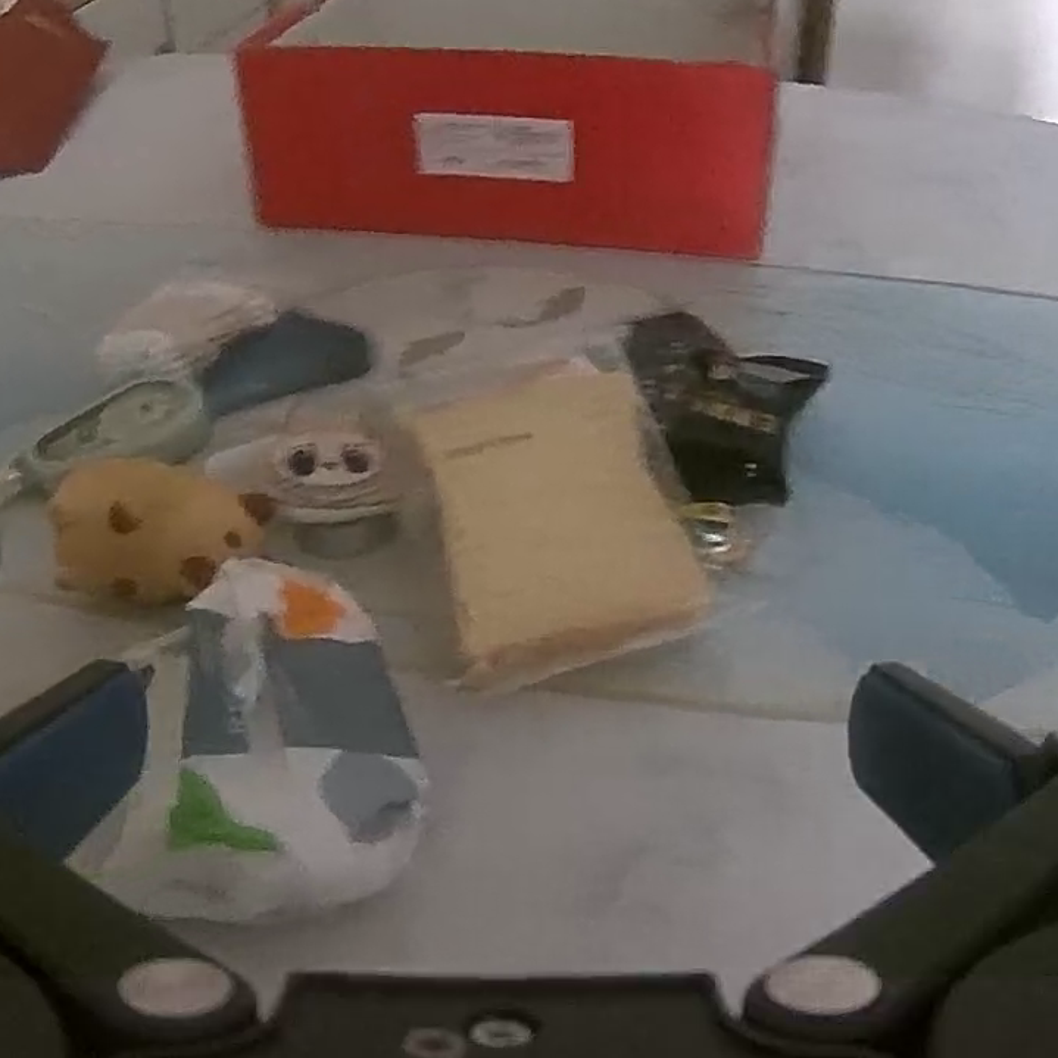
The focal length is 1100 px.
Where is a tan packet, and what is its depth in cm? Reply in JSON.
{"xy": [551, 531], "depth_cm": 34.8}
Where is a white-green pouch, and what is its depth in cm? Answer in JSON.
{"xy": [278, 760], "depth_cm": 26.1}
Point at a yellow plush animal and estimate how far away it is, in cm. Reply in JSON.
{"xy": [153, 539], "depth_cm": 34.7}
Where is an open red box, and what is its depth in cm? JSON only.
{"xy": [514, 141], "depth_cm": 54.2}
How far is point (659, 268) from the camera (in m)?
0.557
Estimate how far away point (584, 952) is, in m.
0.264
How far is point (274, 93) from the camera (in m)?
0.551
